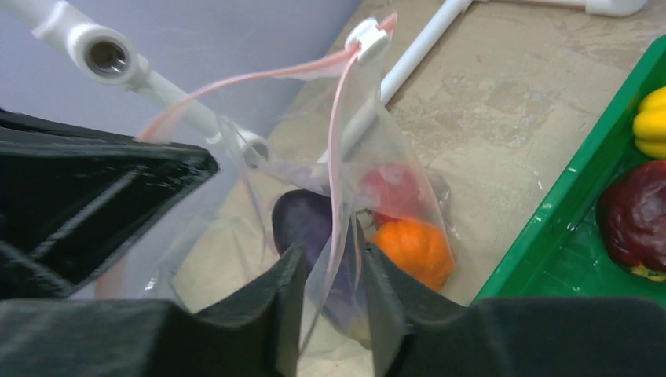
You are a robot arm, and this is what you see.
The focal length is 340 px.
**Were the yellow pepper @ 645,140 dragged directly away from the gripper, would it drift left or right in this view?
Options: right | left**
right

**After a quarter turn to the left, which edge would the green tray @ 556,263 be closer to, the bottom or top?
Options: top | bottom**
top

